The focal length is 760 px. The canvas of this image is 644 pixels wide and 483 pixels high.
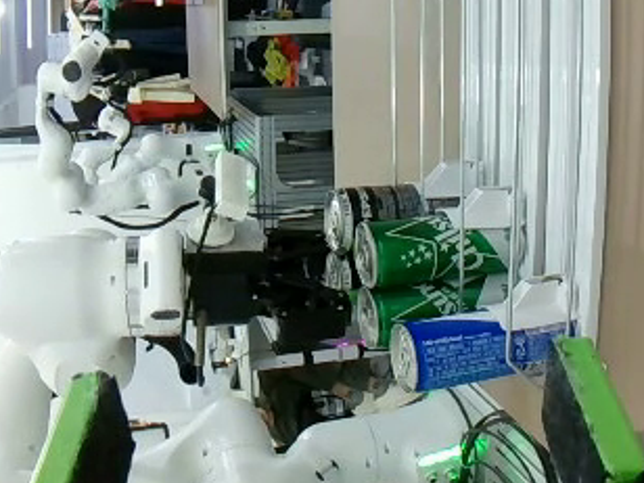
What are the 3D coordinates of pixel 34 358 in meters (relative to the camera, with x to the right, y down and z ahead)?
(-0.250, 0.105, 0.629)

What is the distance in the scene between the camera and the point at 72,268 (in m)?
0.61

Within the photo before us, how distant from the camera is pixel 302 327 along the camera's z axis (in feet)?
2.10

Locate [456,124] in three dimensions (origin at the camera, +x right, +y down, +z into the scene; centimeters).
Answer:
(13.3, -11.5, 73.8)

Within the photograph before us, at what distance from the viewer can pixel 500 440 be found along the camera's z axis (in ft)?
3.32

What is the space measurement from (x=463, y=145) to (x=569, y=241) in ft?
0.63

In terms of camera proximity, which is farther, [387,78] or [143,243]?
[387,78]

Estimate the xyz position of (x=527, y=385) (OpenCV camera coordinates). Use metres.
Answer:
(0.181, 0.131, 0.654)

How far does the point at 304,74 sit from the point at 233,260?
344.6 centimetres

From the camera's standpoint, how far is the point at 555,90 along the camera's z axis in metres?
0.55

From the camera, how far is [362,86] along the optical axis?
1.01 metres

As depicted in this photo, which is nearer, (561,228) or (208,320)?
(561,228)

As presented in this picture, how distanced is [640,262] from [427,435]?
68.9 cm

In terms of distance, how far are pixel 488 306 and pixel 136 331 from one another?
285mm

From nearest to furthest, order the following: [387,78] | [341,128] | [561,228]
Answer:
[561,228] < [387,78] < [341,128]

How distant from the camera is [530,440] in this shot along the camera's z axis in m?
0.89

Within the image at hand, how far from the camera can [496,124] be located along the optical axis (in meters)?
0.64

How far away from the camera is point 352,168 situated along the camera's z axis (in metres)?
1.08

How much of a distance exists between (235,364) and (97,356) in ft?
7.84

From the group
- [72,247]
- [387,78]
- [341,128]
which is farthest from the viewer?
[341,128]

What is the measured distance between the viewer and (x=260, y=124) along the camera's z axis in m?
2.64

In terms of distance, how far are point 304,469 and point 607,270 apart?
65.5cm
